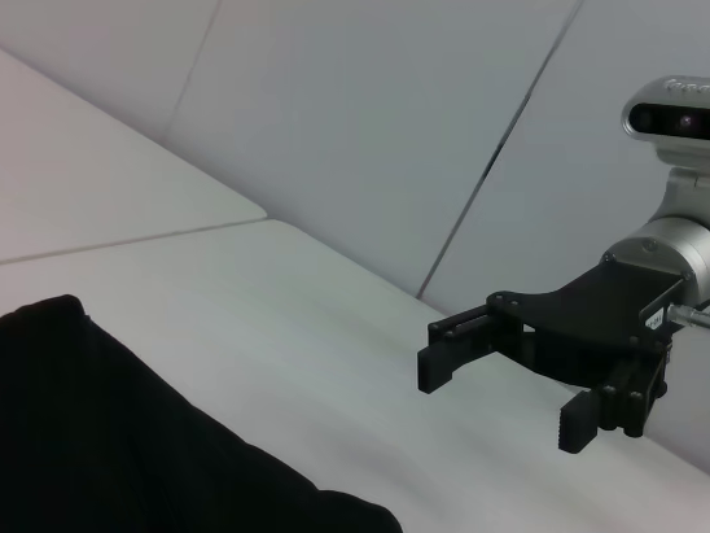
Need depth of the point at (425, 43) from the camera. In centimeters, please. 89.6
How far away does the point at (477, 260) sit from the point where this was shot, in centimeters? 91.4
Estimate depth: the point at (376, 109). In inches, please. 36.5
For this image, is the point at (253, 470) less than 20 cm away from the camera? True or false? false
